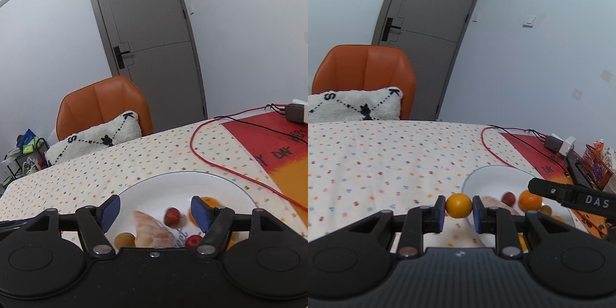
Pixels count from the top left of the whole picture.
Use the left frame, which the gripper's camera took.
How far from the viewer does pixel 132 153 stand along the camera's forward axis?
42.7 cm

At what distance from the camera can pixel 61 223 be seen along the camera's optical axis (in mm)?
81

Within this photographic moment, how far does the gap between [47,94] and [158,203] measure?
190.0 cm

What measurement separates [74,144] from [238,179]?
692 millimetres

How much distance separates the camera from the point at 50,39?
1.295 metres

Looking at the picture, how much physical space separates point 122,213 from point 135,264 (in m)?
0.200

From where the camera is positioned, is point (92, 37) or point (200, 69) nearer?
point (92, 37)

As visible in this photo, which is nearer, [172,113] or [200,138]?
[200,138]

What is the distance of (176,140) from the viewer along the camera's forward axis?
0.424 meters

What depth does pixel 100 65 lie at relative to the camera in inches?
60.65

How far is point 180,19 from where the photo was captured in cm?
137.5

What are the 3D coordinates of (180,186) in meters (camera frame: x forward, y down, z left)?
(0.254, 0.047, -0.039)

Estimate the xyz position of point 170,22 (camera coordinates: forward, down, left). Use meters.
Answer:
(1.389, -1.302, -0.160)

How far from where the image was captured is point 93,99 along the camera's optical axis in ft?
2.798

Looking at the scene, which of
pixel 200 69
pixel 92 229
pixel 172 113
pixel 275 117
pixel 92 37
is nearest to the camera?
pixel 92 229

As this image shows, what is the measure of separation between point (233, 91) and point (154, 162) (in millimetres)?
1108

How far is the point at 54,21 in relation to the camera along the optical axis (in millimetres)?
1199

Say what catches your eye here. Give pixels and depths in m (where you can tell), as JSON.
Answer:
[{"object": "small yellow fruit", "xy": [124, 239], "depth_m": 0.197}, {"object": "peeled pale fruit segment", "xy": [152, 231]}, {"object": "charger", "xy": [306, 111]}, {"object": "red cable", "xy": [222, 168]}, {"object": "plate", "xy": [149, 190], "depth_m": 0.259}]
